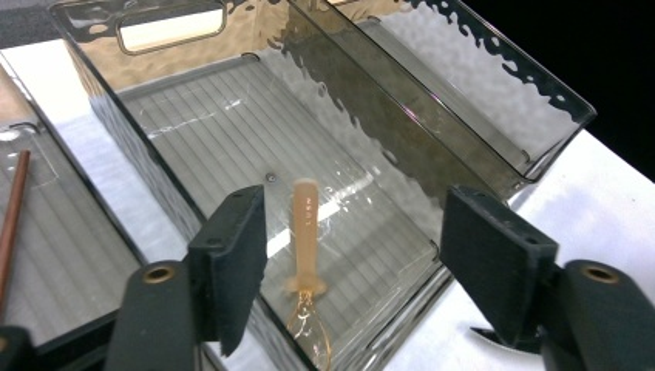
| distance from camera to the pale wooden spoon @ column 306, row 232 | 9 in |
| the surface at column 388, row 343 camera distance | 9 in |
| range to the surface at column 360, row 37 | 10 in |
| range to the surface at column 530, row 122 | 14 in |
| the surface at column 183, row 235-the surface at column 164, row 110 closer to camera | the surface at column 183, row 235 |
